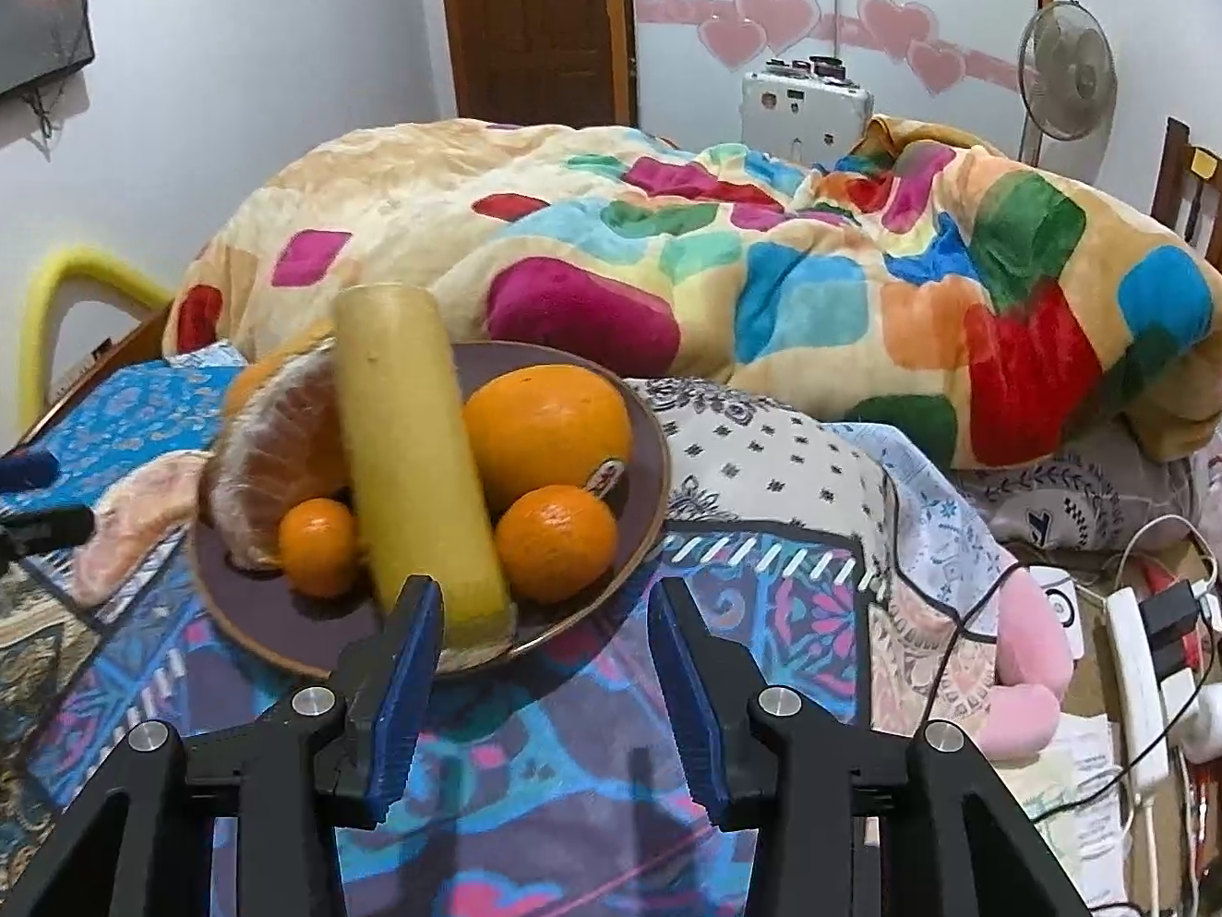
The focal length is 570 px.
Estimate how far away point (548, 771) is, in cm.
14.3
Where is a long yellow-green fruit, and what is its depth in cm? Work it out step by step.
Location: (416, 482)
Endpoints: (353, 490), (473, 461)
Size in the image = sqrt((473 - 353)**2 + (490 - 461)**2) = 123 px
Real size ~ 3.5 cm
Depth = focal length * real size / size in the image = 570 * 3.5 / 123 = 16.2 cm
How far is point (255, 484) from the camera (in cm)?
18.0
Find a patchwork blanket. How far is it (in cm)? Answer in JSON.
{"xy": [980, 303], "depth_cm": 38.3}
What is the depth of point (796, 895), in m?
0.042
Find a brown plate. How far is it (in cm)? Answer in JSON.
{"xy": [298, 633], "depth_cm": 16.9}
